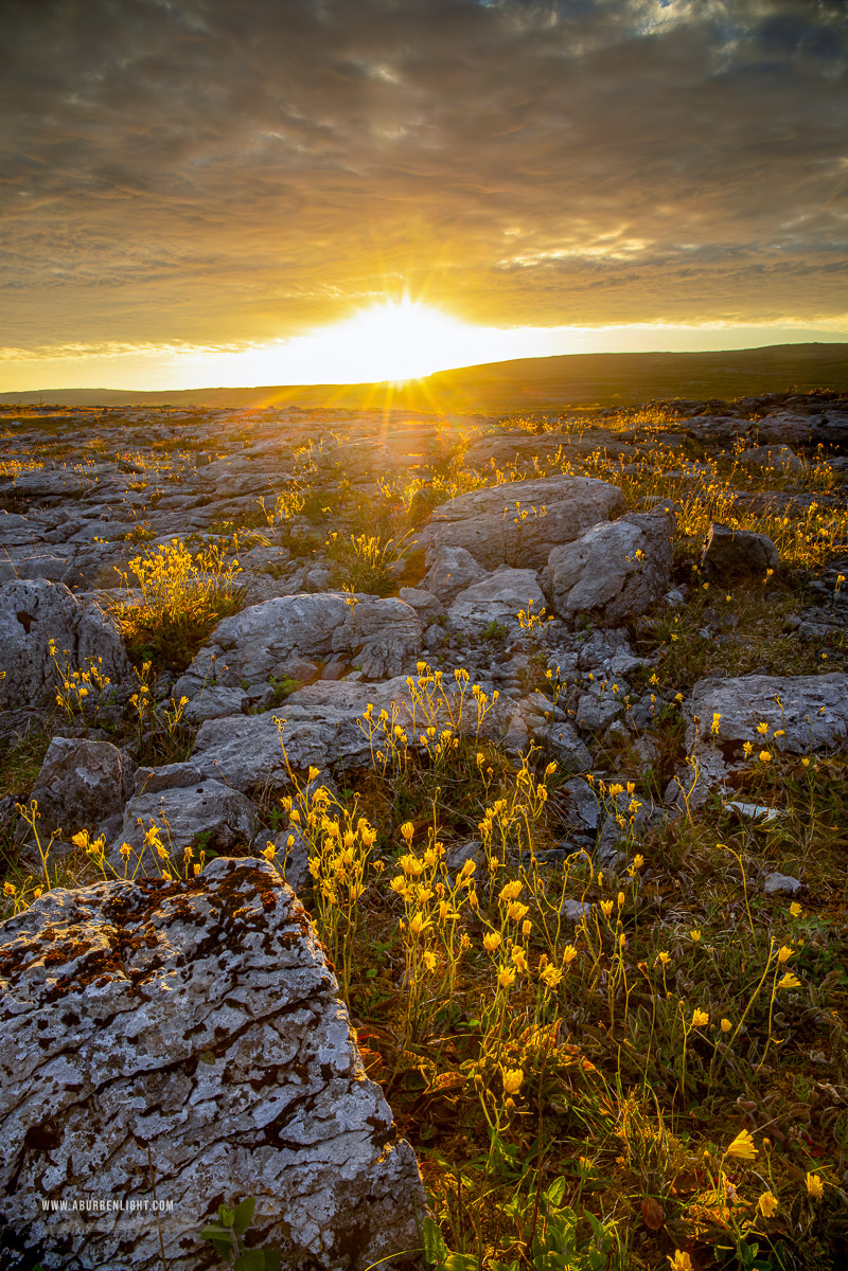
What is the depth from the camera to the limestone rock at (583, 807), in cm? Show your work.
Opposite edges: (578, 777), (586, 832)
Actual span across the view ≈ 41.2 cm
Apparent span = √((586 − 578)² + (832 − 777)²) = 56 px
Focal length ≈ 570 px
Depth = focal length × actual span ÷ apparent span = 570 × 41.2 ÷ 56 = 419.4 cm
